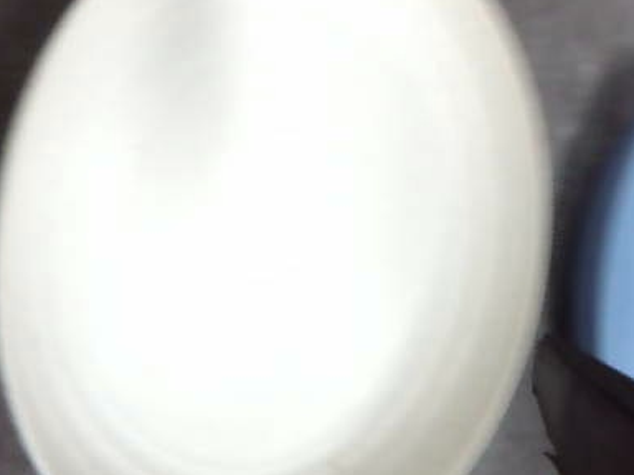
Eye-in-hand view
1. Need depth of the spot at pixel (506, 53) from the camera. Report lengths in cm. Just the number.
27.3
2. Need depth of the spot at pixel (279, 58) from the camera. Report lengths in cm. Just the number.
23.0
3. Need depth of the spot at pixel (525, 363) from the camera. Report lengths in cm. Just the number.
33.2
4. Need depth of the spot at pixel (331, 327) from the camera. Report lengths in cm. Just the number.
25.7
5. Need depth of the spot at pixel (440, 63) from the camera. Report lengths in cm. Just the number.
26.7
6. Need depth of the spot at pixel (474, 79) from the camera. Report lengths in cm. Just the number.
27.7
